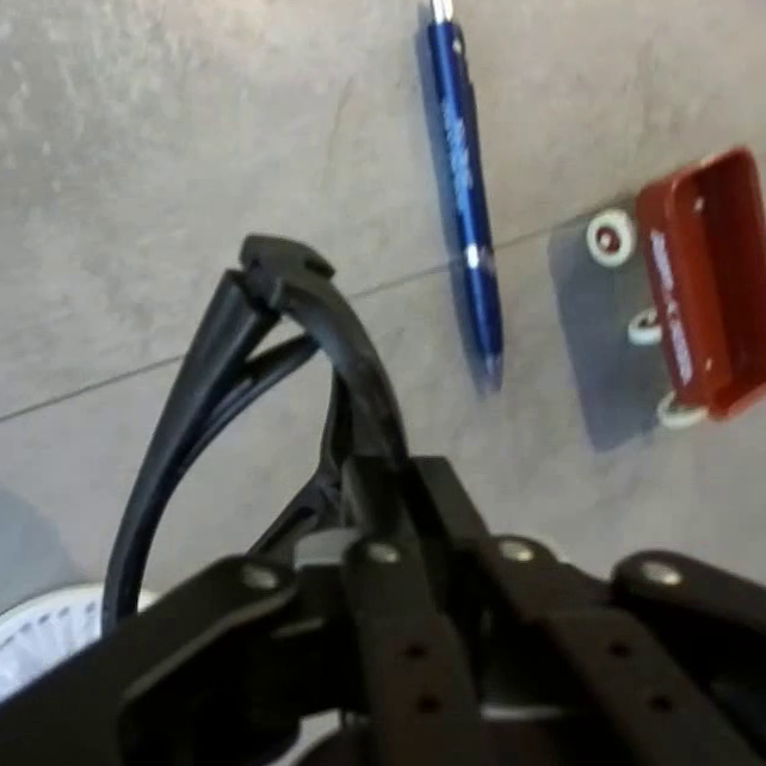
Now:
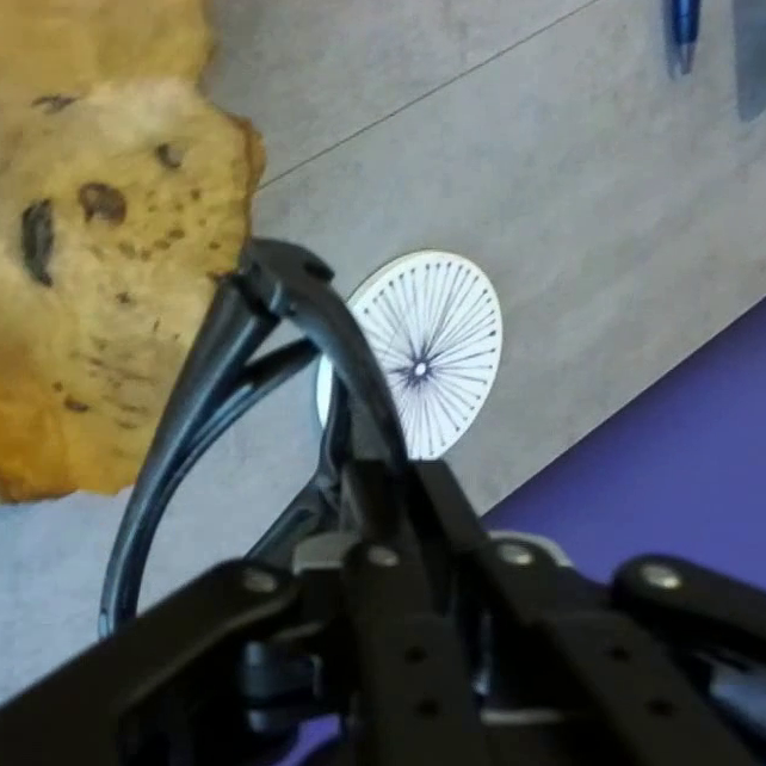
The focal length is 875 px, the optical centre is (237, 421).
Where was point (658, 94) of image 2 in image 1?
[462, 412]
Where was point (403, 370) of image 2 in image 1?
hidden
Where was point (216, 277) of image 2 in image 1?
out of view
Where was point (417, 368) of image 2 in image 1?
hidden
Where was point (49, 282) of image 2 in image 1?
out of view
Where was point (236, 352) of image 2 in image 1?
moved
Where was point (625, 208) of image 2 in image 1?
hidden
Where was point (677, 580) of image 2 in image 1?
on the gripper
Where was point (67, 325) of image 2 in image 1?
out of view
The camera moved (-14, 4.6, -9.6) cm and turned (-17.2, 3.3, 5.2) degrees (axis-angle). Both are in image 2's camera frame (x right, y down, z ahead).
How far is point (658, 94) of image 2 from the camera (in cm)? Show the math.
Match in image 1: (462, 412)
Lens distortion: small
Corrected for the turn = (462, 412) rotated by (17.2, -3.3, -5.2) degrees = (405, 123)
Disparity in x = 405 - 658 = -253 px
Pixels from centre = 405 - 237 = 168 px
Depth = (focal length * move right - pixels from centre * move ahead) / disparity = (875 * (-14) - 168 * (-9.6)) / (-253) = (-12250 - (-1612.8)) / (-253) = -10637.2 / (-253) = 42.0 cm
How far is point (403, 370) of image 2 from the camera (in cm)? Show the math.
Match in image 1: hidden, so can't triangulate
Estimated depth: about 38.5 cm
